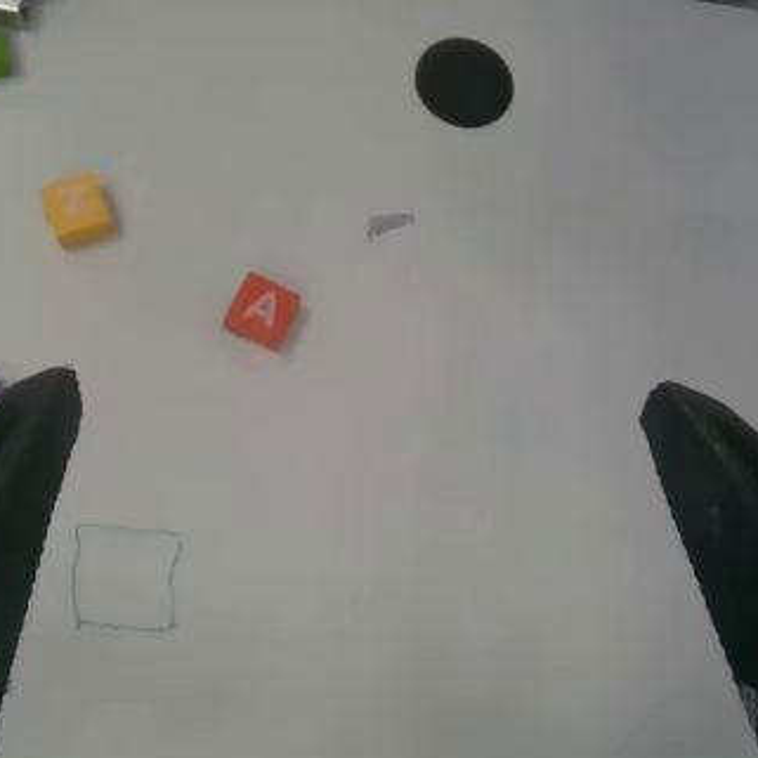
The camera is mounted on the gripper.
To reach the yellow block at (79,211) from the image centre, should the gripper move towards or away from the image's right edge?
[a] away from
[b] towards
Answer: a
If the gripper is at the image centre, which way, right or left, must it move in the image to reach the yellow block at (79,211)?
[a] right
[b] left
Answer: b
